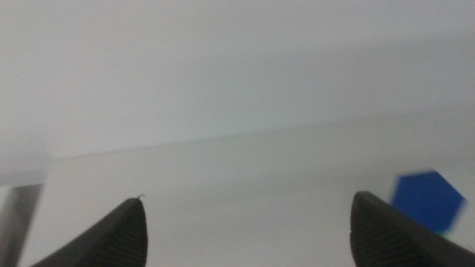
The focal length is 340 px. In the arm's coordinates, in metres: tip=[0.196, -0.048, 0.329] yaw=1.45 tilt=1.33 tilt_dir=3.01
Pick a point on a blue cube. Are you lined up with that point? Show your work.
Blue cube: pixel (426, 200)
Spot straight below the gripper: below the image
Error right in the image ≈ 0.201 m
Error up in the image ≈ 0.169 m
Image right, in the arm's axes = (cos(yaw), sin(yaw)) = (cos(1.45), sin(1.45)) = (0.121, 0.993)
Image up, in the arm's axes = (-sin(yaw), cos(yaw)) = (-0.993, 0.121)
Move = error right × image right + error up × image up = 0.201 × (0.121, 0.993) + 0.169 × (-0.993, 0.121) = (-0.143, 0.220) m
Goal = tip + move = (0.196, -0.048) + (-0.143, 0.220) = (0.053, 0.172) m
Length of the move = √((-0.143)² + 0.220²) = 0.262 m
Lined up (within 0.02 m)? 0.262 ≥ 0.02, so no
